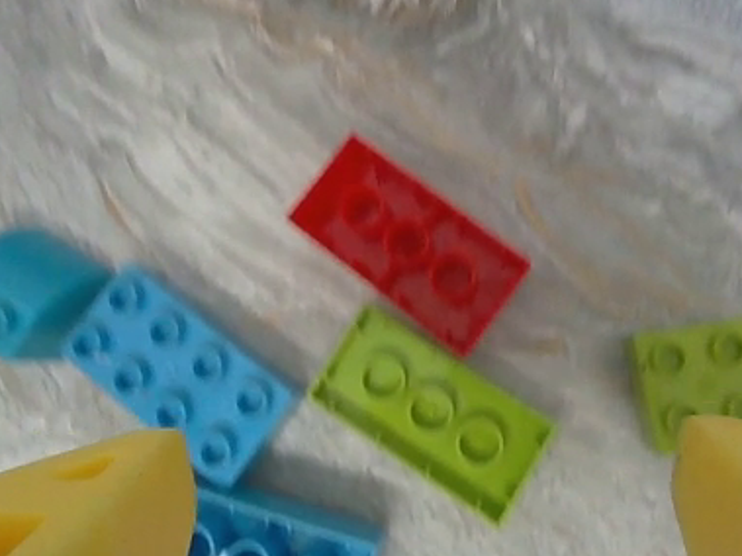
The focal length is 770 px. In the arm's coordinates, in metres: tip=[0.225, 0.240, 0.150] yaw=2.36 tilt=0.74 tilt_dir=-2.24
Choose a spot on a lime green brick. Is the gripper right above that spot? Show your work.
Lime green brick: at (463, 431)
Where the gripper would land: (477, 424)
Gap right in the picture ≈ -0.004 m
Gap up in the picture ≈ -0.001 m
Picture right, in the arm's axes = (cos(yaw), sin(yaw)) = (cos(2.36), sin(2.36)) = (-0.710, 0.704)
Picture up, in the arm's axes = (-sin(yaw), cos(yaw)) = (-0.704, -0.710)
Move = gap right × picture right + gap up × picture up = -0.004 × (-0.710, 0.704) + (-0.001) × (-0.704, -0.710) = (0.004, -0.002) m
New position = tip + move = (0.225, 0.240) + (0.004, -0.002) = (0.229, 0.238) m
Length of the move = √(0.004² + (-0.002)²) = 0.004 m
Lined up (within 0.02 m)? 0.004 < 0.02, so yes
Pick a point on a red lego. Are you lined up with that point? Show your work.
Red lego: at (427, 257)
Where the gripper would land: (477, 424)
Gap right in the picture ≈ -0.011 m
Gap up in the picture ≈ 0.045 m
Picture right, in the arm's axes = (cos(yaw), sin(yaw)) = (cos(2.36), sin(2.36)) = (-0.710, 0.704)
Picture up, in the arm's axes = (-sin(yaw), cos(yaw)) = (-0.704, -0.710)
Move = gap right × picture right + gap up × picture up = -0.011 × (-0.710, 0.704) + 0.045 × (-0.704, -0.710) = (-0.024, -0.040) m
New position = tip + move = (0.225, 0.240) + (-0.024, -0.040) = (0.201, 0.200) m
Length of the move = √((-0.024)² + (-0.040)²) = 0.047 m
Lined up (within 0.02 m)? 0.047 ≥ 0.02, so no
